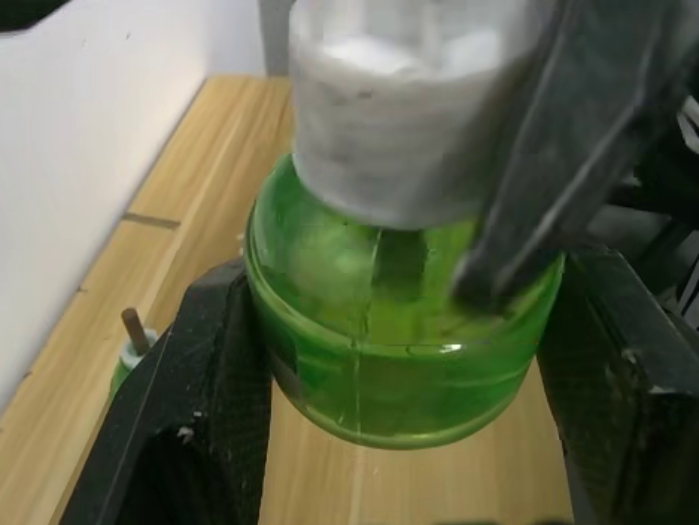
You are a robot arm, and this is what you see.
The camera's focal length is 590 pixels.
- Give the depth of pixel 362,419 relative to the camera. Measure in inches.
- Close to 3.0in.
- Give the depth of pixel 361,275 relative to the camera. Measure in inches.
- Close to 2.6in.
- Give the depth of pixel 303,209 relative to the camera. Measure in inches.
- Close to 2.7in.
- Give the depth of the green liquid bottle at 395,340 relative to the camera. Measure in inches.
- Close to 2.7in.
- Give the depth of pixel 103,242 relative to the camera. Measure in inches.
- Close to 16.7in.
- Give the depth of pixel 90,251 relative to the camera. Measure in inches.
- Close to 16.1in.
